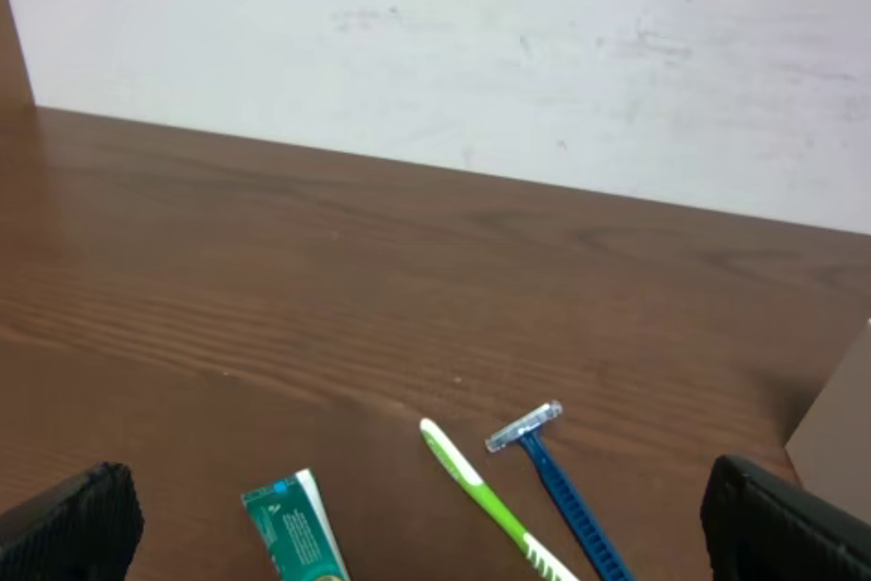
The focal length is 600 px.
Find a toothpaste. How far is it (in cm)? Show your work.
Position in the image: (302, 539)
Endpoints: (272, 562), (335, 537)
Apparent size = √((335 − 272)² + (562 − 537)²) = 68 px
Physical size ≈ 2.7 cm
Distance from the camera = focal length × physical size / apparent size = 600 × 2.7 / 68 = 23.8 cm
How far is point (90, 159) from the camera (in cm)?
57.0
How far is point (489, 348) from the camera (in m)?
0.38
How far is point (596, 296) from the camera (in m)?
0.44
